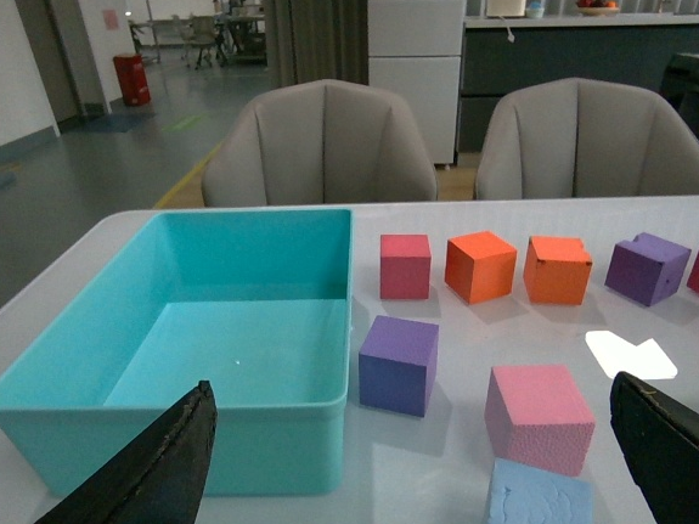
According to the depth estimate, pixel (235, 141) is 101.1 cm from the camera.
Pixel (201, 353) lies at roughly 50.2 cm from the camera.
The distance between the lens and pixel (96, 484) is 7.0 cm.
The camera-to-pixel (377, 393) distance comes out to 41.2 cm.
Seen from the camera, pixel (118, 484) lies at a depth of 7.0 cm.
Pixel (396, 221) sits 79.7 cm from the camera.
